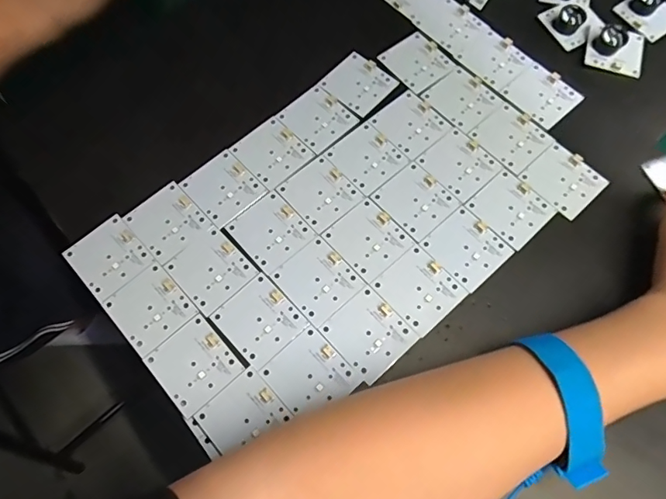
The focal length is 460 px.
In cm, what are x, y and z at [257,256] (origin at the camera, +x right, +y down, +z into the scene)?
(-5.0, 0.5, 30.0)

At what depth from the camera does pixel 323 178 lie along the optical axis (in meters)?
0.322

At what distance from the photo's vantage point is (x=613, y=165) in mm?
333

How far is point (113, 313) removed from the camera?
28.6 cm

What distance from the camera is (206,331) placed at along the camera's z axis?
0.921 ft

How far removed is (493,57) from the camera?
0.367m

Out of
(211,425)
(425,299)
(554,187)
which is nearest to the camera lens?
(211,425)

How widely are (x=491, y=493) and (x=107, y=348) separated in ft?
2.740

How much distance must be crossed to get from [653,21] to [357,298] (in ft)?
1.226

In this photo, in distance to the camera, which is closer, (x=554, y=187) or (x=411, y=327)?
(x=411, y=327)

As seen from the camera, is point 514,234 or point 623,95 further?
point 623,95

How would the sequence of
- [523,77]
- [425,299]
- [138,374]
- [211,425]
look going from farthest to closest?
[138,374] > [523,77] > [425,299] > [211,425]

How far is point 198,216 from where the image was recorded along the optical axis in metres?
0.308

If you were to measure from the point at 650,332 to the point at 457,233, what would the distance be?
0.120m

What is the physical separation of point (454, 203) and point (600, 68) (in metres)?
0.204

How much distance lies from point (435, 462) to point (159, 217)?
0.737 feet

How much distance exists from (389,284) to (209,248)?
0.120 meters

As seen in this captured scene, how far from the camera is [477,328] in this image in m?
0.290

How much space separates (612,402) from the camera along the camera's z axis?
23.2cm

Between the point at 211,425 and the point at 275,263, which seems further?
the point at 275,263

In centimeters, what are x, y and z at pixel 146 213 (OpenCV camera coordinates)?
(-12.8, -2.4, 31.0)

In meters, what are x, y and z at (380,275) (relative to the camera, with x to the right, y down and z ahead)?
(0.030, 0.017, 0.299)

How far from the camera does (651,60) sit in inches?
15.89
